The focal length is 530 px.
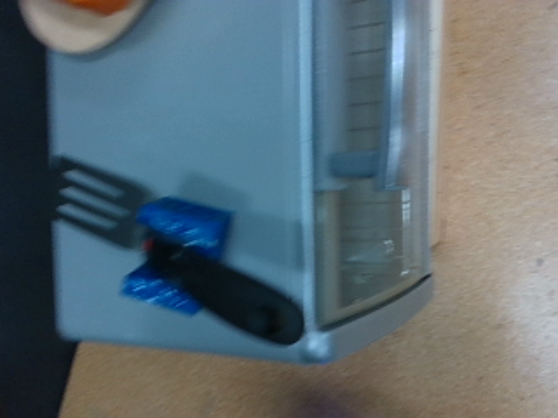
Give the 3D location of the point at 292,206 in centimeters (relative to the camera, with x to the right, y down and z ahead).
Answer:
(0.2, -0.1, 29.0)

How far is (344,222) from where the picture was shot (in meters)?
0.398

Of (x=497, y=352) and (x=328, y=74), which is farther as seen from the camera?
(x=497, y=352)

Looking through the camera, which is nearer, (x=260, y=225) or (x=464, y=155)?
(x=260, y=225)

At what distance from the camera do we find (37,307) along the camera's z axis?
623mm

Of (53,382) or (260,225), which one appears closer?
(260,225)

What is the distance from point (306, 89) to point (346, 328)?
13.5 centimetres

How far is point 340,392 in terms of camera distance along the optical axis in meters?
0.549

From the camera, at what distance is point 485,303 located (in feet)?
1.593

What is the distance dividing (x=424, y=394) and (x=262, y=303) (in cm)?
34.3

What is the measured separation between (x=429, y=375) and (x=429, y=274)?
5.34 inches

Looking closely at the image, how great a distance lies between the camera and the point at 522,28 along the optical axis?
1.514 ft

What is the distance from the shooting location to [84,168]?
0.343m

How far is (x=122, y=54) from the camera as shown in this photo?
0.327m

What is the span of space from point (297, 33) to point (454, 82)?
0.823 ft

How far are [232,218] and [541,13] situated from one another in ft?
1.102

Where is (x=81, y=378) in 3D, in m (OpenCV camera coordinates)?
(-0.269, 0.222, 0.697)

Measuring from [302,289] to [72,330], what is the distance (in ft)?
0.553

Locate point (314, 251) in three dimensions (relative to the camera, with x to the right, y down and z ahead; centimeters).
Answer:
(1.5, 2.4, 29.1)

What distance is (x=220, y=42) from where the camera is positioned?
0.301m

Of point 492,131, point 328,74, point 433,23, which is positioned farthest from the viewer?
point 492,131

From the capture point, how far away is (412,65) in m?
0.256

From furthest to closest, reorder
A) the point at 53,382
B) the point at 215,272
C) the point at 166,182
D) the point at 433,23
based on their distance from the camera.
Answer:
the point at 53,382
the point at 433,23
the point at 166,182
the point at 215,272
